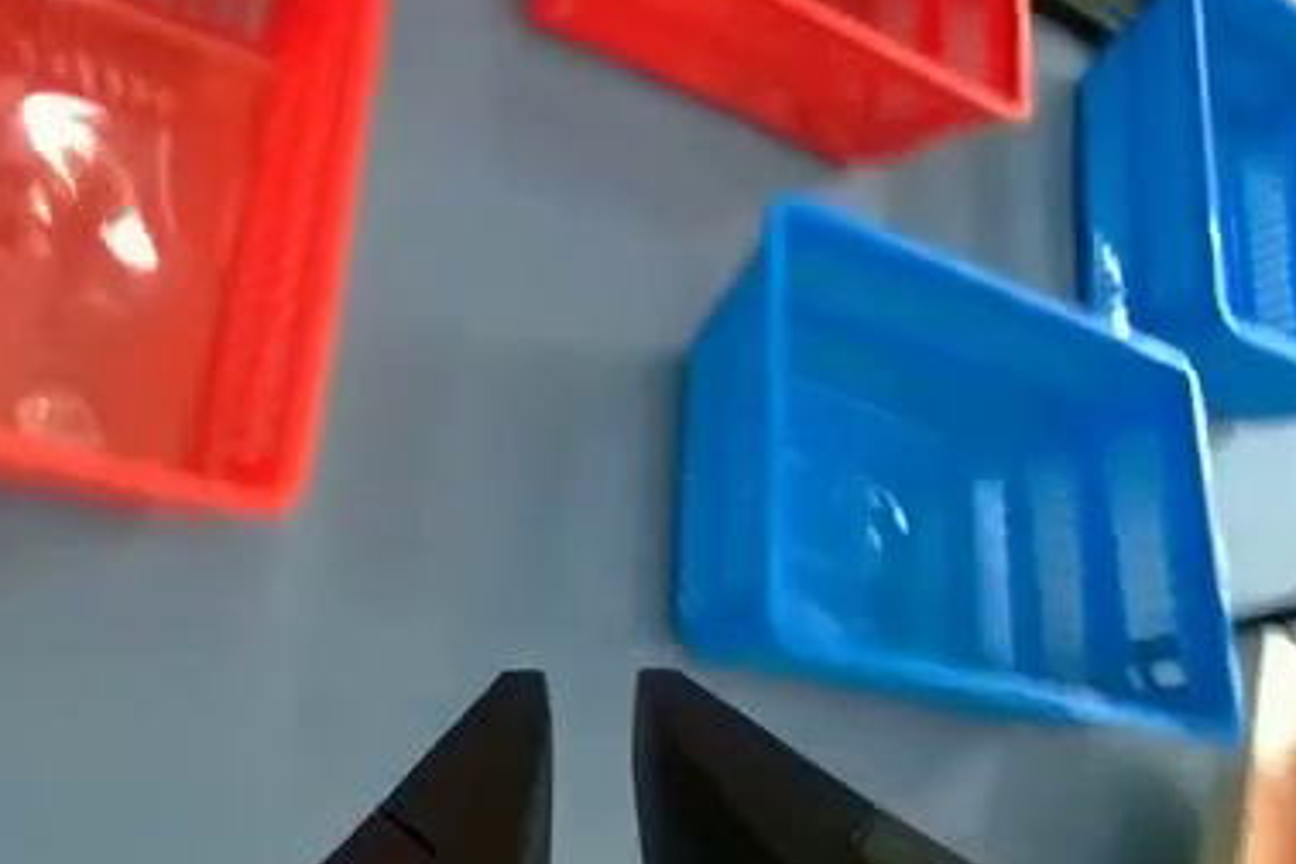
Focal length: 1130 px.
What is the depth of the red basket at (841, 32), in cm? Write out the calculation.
True size ~ 12.3 cm
Edges: (594, 46), (1030, 46)
Size in the image = 1030 - 594 = 436 px
Depth = focal length * true size / size in the image = 1130 * 12.3 / 436 = 31.9 cm
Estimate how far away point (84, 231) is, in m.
0.243
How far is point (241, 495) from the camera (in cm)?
18.6
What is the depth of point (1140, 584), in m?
0.308
